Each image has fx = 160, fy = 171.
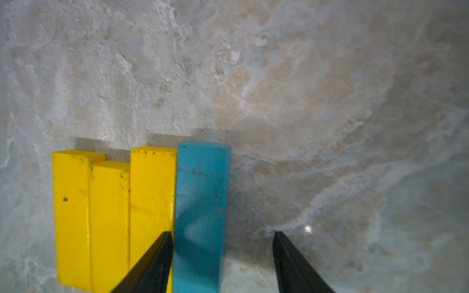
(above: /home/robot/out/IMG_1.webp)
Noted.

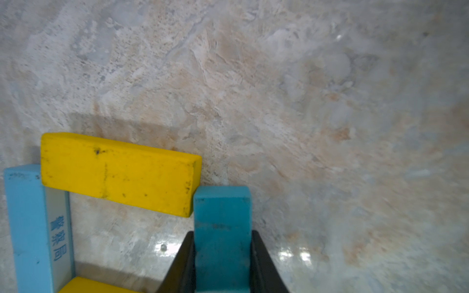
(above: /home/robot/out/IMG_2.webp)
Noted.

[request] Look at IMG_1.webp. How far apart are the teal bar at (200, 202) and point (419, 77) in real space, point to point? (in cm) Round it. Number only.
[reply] 13
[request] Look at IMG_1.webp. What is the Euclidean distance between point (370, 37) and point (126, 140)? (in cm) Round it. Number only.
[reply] 15
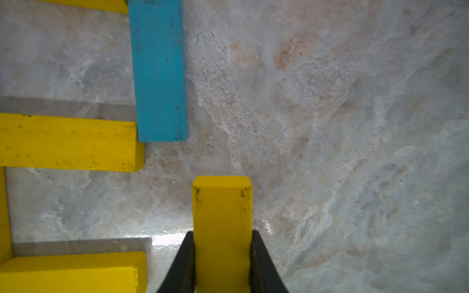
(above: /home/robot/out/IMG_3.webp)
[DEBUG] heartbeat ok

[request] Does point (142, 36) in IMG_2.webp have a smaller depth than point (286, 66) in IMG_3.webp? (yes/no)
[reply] Yes.
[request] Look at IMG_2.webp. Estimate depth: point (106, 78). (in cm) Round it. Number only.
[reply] 10
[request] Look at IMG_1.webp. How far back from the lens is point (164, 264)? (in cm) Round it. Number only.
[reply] 7
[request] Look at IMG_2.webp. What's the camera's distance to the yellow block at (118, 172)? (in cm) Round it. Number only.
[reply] 9
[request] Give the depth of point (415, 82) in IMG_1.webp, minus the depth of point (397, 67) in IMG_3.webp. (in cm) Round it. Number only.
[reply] -4
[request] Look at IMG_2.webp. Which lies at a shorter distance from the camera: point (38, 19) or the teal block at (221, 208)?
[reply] teal block at (221, 208)
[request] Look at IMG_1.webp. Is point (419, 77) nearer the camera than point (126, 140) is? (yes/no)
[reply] Yes.
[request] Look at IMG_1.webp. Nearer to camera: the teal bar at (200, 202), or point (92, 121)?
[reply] teal bar at (200, 202)
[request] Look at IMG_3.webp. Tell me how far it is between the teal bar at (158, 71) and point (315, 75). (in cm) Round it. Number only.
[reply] 11
